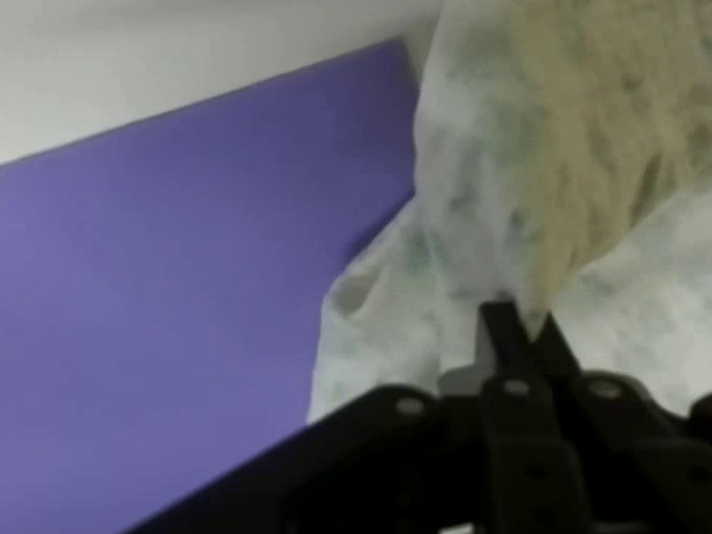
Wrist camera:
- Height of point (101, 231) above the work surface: 0cm.
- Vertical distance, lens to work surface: 21cm.
